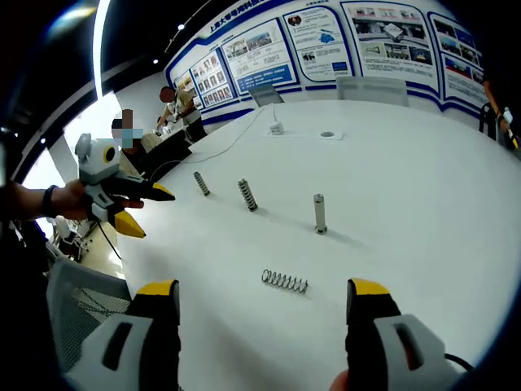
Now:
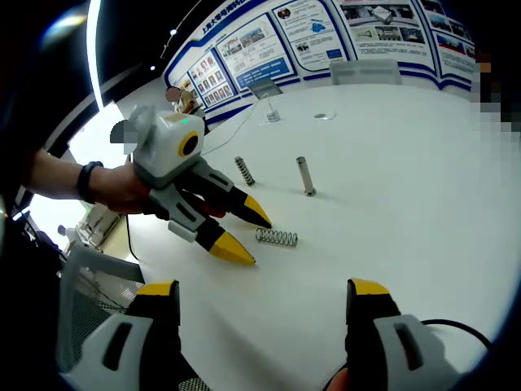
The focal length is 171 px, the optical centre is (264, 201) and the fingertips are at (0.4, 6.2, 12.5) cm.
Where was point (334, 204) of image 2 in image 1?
[346, 247]
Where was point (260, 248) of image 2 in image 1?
[266, 291]
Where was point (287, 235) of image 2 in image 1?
[297, 281]
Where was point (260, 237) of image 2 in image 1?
[267, 279]
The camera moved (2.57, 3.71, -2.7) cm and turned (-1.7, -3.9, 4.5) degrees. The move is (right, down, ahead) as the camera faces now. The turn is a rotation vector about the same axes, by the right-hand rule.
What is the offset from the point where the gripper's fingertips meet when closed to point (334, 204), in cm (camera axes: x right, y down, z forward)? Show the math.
In image 1: (346, 247)
Lens distortion: too large to triangulate
Depth ≈ 20.5 cm
Right of the camera ≈ 9.0 cm
Down from the camera ≈ 0.4 cm
From the fingertips = (right, down, depth) - fingertips = (9.0, 0.4, 20.5) - (0.4, 6.2, 12.5) = (8.6, -5.8, 8.0) cm
Between the fingers? no
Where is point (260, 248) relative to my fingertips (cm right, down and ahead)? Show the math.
In image 1: (266, 291)
Lens distortion: too large to triangulate
Depth ≈ 20.2 cm
Right of the camera ≈ -0.4 cm
Down from the camera ≈ 5.7 cm
From the fingertips = (right, down, depth) - fingertips = (-0.4, 5.7, 20.2) - (0.4, 6.2, 12.5) = (-0.8, -0.5, 7.7) cm
Between the fingers? no
